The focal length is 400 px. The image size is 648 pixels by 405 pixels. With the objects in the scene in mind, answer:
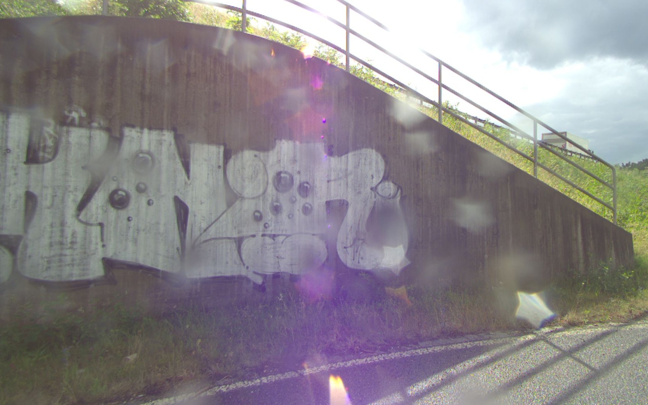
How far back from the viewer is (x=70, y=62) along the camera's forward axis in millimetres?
4670

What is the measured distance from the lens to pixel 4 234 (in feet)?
14.2

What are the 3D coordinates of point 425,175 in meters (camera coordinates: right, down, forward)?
(1.75, -0.45, 6.85)

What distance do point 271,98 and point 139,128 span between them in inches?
72.9

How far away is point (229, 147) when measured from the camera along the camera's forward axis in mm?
5565

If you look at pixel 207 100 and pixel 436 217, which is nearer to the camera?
pixel 207 100

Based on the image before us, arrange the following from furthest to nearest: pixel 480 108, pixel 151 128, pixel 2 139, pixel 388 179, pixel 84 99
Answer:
pixel 480 108 > pixel 388 179 > pixel 151 128 > pixel 84 99 > pixel 2 139

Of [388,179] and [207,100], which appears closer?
[207,100]

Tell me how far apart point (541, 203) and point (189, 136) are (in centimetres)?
643

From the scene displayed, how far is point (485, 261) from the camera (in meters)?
7.11

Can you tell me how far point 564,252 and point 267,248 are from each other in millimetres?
5717

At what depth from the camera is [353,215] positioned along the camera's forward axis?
20.7 feet

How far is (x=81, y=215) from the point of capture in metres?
4.66

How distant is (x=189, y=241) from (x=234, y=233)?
0.61m

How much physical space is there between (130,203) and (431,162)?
470 cm

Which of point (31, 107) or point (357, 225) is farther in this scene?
point (357, 225)

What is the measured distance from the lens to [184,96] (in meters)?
5.31

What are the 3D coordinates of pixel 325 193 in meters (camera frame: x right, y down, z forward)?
(0.02, -0.14, 6.15)

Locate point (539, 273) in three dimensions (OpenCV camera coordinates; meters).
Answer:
(4.02, 1.26, 7.42)

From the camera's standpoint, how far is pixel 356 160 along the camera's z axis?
6.39 meters

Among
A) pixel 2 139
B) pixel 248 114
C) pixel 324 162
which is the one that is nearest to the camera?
pixel 2 139

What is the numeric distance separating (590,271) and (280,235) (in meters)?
5.90

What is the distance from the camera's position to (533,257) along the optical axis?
294 inches
